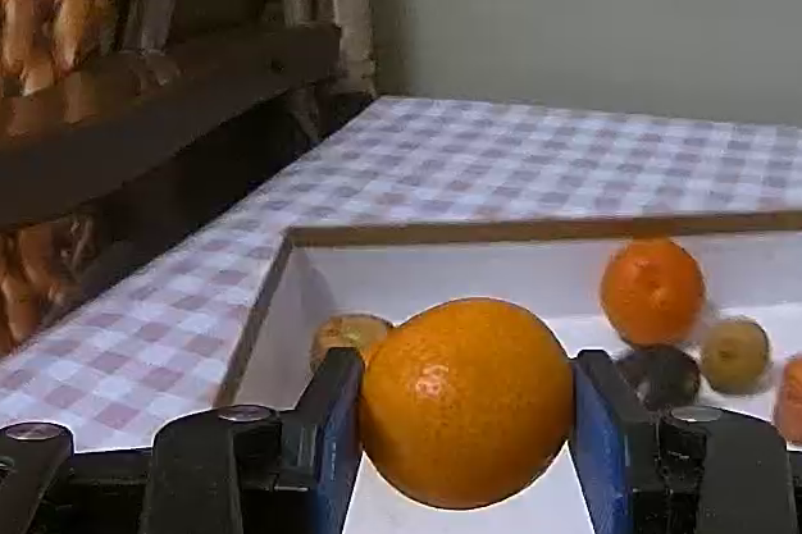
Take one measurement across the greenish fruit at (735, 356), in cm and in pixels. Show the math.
Actual span ≈ 2.9 cm
Edges: (729, 316), (741, 395)
Span in pixels = √((741 − 729)² + (395 − 316)²) = 80 px
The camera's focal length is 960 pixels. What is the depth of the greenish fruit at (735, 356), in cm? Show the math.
Distance = focal length × actual span ÷ span in pixels = 960 × 2.9 ÷ 80 = 34.8 cm
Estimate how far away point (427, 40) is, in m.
0.779
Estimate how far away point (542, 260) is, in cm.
39.0
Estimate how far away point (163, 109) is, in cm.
52.9
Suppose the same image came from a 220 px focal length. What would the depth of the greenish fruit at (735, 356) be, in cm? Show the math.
Distance = focal length × actual span ÷ span in pixels = 220 × 2.9 ÷ 80 = 8.0 cm
